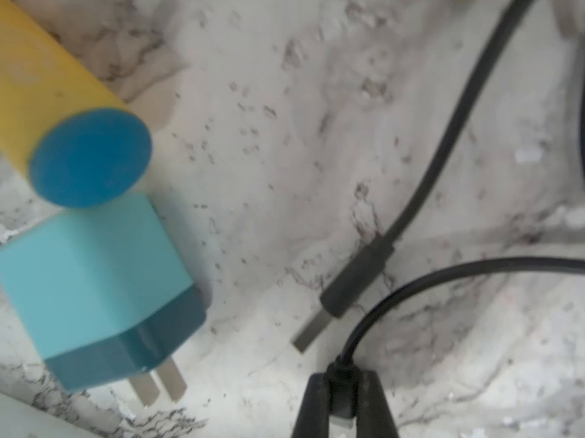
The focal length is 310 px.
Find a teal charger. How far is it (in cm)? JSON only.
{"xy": [95, 281], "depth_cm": 7.8}
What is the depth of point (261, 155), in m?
0.087
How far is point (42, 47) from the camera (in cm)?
6.8
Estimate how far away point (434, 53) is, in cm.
7.1
